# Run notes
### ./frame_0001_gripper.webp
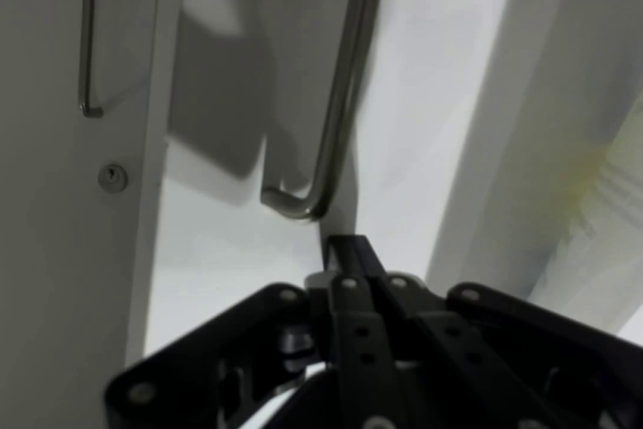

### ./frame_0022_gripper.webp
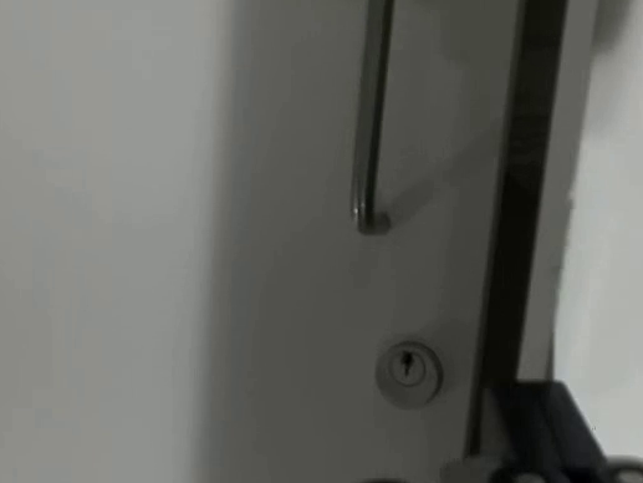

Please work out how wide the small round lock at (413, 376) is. 2.4 centimetres
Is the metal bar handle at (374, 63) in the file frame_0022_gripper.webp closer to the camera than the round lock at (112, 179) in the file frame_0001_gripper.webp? yes
